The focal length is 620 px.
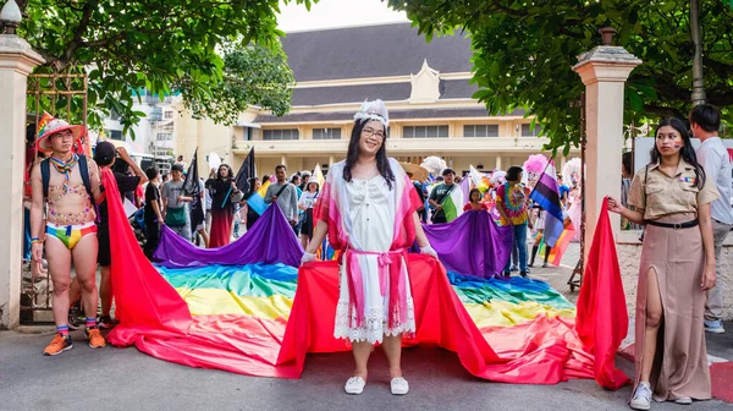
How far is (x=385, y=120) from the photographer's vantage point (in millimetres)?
4262

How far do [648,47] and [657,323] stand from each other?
156 inches

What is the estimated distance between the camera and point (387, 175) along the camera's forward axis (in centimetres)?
423

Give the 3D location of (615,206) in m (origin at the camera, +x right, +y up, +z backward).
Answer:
(1.69, 0.00, -4.23)

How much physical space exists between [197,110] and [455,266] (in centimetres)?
1225

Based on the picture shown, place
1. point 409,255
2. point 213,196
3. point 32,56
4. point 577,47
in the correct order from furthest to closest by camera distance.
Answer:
point 213,196
point 577,47
point 32,56
point 409,255

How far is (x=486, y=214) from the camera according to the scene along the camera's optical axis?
355 inches

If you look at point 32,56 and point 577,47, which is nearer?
point 32,56

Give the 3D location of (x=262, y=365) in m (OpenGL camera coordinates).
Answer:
(-0.77, -1.18, -4.59)

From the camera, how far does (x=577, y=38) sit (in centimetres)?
679

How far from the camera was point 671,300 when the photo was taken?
156 inches

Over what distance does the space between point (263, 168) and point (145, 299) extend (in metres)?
40.0

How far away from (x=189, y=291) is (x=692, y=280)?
214 inches

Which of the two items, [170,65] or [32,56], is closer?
[32,56]

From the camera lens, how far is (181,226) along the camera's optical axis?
10477mm

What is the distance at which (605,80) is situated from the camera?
5508 mm

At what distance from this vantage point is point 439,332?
15.9 ft

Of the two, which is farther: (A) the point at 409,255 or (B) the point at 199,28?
(B) the point at 199,28

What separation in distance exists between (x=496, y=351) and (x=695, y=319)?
1.49 meters

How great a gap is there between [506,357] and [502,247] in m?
4.53

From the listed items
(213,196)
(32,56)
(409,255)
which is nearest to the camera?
(409,255)

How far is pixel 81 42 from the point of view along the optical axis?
705cm

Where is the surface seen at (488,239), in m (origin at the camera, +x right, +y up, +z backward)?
(1.75, -0.48, -8.95)
